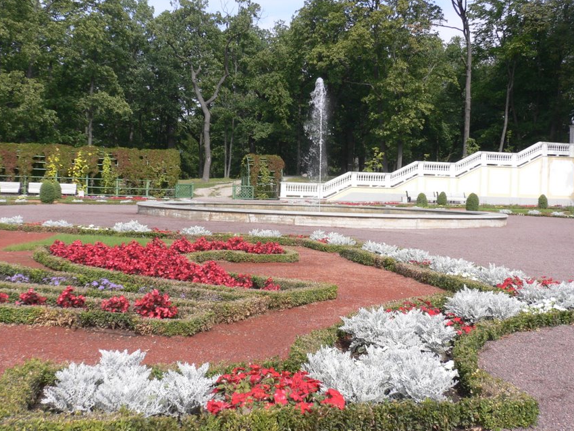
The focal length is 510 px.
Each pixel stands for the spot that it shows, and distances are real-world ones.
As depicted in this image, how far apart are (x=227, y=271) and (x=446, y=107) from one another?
41820 mm

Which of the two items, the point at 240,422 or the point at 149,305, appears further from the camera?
the point at 149,305

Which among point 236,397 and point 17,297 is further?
point 17,297

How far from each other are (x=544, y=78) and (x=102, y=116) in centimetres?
3681

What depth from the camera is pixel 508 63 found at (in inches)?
1652

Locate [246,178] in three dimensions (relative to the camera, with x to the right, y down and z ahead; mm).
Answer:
(-2630, -2415, 33561)

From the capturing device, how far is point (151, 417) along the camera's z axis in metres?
2.87

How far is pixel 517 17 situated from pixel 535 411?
148ft

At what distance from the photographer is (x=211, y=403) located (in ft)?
9.79

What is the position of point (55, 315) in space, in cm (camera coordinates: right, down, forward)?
(-232, 99, 514)

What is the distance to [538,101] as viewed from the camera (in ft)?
146

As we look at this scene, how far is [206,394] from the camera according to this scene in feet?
10.4

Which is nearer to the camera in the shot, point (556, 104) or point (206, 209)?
point (206, 209)

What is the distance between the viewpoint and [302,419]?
2.97 meters

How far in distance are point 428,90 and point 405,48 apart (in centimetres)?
377

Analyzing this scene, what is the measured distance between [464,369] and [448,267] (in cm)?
437

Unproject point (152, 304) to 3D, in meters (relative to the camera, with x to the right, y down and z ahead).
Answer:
(-1.39, 0.92, 5.32)

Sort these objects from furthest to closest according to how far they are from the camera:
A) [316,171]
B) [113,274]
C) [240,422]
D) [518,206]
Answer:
1. [316,171]
2. [518,206]
3. [113,274]
4. [240,422]

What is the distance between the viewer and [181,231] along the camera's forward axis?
42.9 feet

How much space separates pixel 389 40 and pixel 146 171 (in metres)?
20.0

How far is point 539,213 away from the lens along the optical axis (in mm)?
25469

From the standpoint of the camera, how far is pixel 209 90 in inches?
1800

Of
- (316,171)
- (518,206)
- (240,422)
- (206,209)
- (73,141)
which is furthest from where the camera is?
(316,171)
